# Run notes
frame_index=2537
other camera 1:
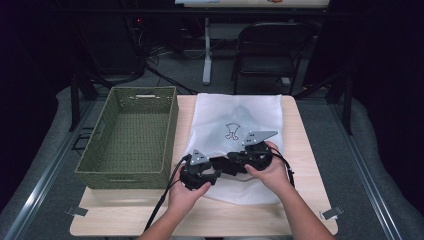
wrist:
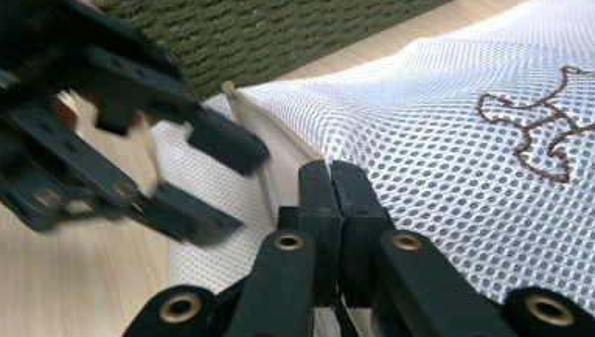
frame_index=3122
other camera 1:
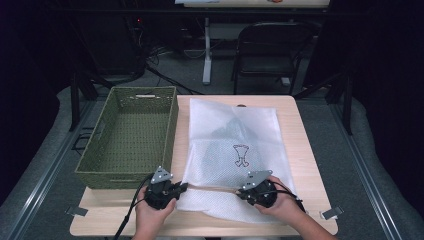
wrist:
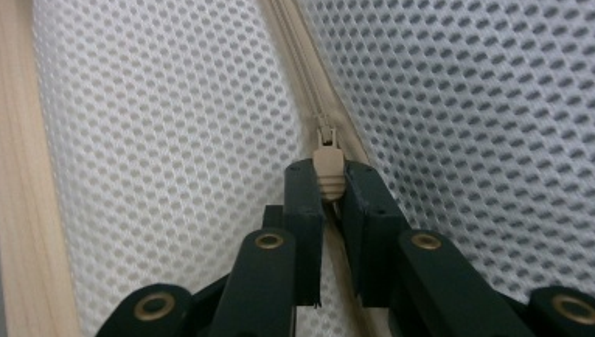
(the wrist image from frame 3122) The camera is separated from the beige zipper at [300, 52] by 10 centimeters.
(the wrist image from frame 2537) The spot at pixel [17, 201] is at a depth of 10 centimeters.
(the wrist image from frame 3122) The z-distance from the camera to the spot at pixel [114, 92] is 11 centimeters.
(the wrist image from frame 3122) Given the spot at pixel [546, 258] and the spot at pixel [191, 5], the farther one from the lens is the spot at pixel [191, 5].
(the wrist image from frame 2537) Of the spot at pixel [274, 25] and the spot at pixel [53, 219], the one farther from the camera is the spot at pixel [274, 25].
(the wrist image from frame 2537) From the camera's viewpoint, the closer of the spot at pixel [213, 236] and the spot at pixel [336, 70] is the spot at pixel [213, 236].
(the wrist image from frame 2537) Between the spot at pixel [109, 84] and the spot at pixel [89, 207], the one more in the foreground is the spot at pixel [89, 207].
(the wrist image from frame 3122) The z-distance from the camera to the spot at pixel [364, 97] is 10 centimeters.
